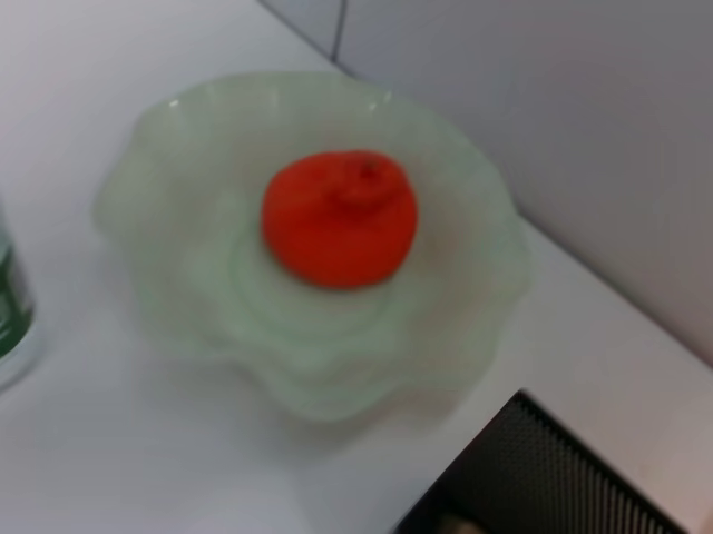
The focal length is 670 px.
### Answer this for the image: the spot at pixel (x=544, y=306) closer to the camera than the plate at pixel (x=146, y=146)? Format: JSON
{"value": false}

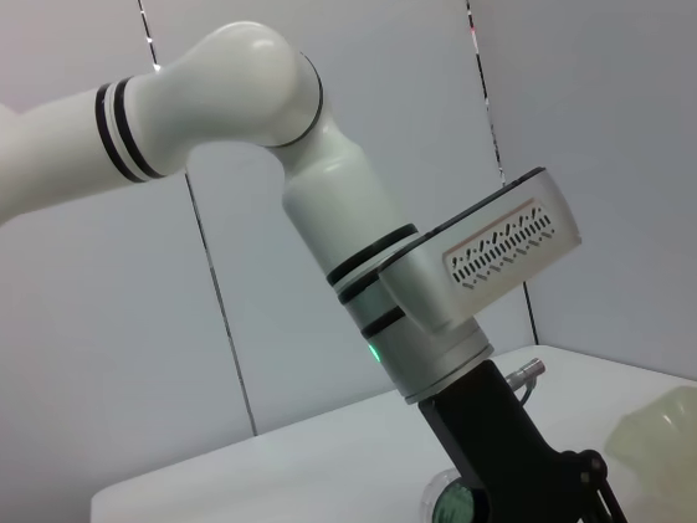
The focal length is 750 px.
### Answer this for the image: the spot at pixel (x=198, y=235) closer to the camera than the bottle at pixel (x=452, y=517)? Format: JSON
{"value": false}

